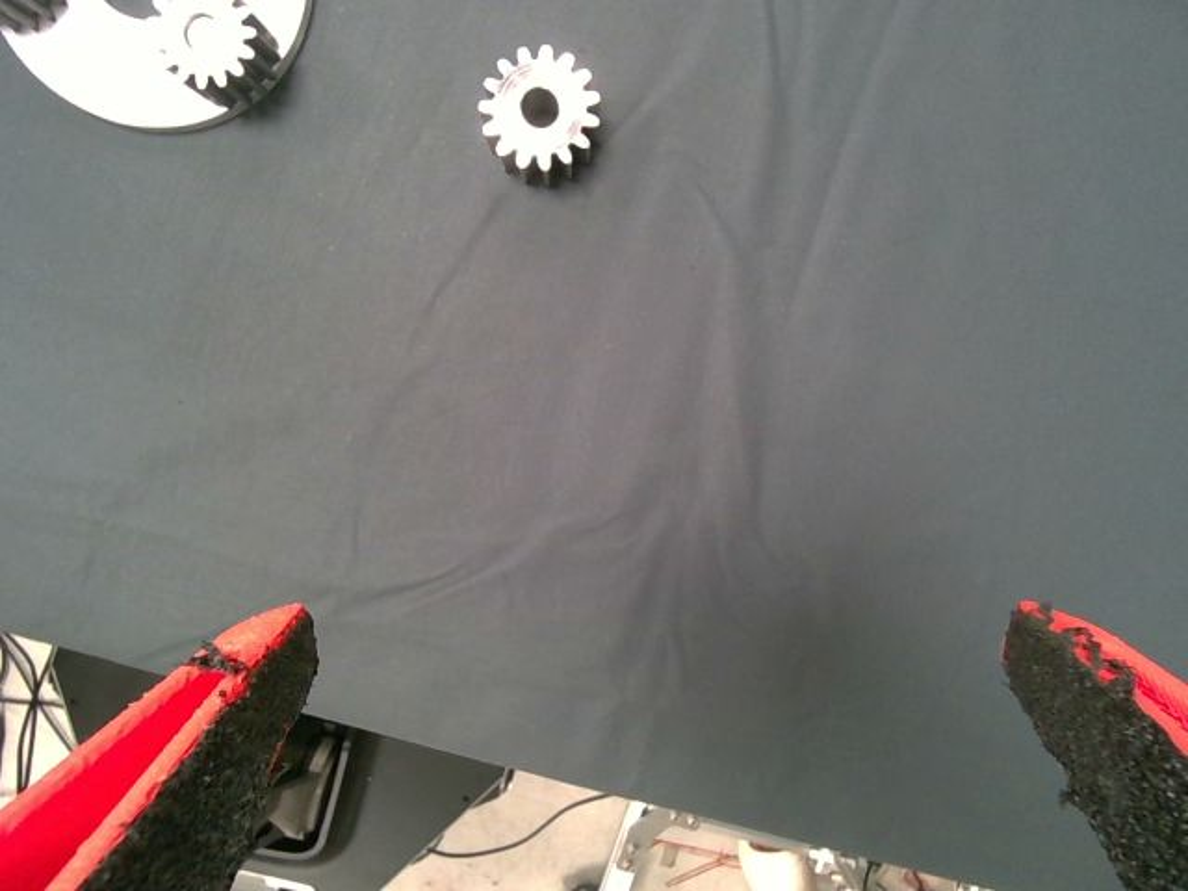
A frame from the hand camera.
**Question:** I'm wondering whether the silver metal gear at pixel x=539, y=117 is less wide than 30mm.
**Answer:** No.

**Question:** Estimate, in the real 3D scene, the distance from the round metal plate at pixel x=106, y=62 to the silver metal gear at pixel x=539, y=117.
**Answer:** Approx. 194mm.

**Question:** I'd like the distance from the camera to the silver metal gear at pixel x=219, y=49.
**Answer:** Approx. 294mm.

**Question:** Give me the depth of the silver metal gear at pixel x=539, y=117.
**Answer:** Approx. 311mm.

